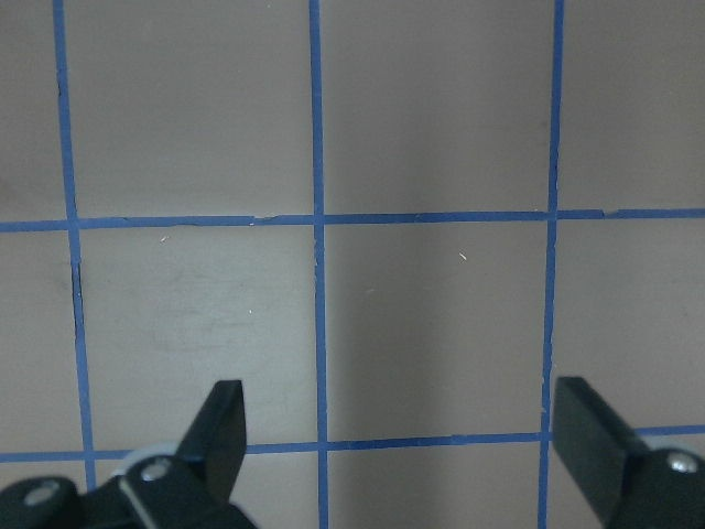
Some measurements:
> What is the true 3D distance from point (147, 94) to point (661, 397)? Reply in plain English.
Somewhere around 62.0 cm.
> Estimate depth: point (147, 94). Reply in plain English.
That's 49.4 cm.
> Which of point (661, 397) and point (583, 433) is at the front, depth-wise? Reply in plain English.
Should be point (583, 433).
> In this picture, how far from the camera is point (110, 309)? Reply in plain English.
Roughly 51.5 cm.
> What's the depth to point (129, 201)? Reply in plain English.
It's 50.4 cm away.
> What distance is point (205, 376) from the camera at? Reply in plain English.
52.8 cm or so.
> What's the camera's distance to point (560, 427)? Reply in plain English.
14.0 cm, roughly.
